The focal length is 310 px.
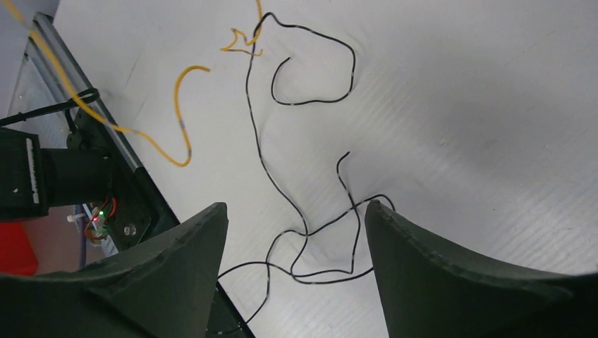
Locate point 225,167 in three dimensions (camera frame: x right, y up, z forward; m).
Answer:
(-0.065, 0.004, 0.266)

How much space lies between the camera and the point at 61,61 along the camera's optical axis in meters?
0.425

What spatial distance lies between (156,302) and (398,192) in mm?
153

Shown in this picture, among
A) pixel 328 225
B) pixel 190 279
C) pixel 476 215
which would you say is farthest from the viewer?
pixel 328 225

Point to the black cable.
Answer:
[261, 155]

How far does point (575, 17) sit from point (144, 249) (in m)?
0.212

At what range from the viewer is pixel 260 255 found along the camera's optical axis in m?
0.249

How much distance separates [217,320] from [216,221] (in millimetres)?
191

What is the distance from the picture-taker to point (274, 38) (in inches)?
9.31

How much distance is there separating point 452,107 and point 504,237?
0.077m

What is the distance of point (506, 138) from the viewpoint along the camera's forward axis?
162 millimetres

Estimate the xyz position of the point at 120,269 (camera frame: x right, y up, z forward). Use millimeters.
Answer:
(-41, -22, 70)

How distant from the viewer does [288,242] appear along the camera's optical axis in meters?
0.235

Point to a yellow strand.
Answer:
[182,134]

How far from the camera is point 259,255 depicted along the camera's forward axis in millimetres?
249

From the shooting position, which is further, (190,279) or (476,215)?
(476,215)

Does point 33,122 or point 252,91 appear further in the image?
point 33,122

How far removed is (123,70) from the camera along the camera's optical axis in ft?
1.128

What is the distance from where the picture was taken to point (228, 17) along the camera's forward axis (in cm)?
26.0
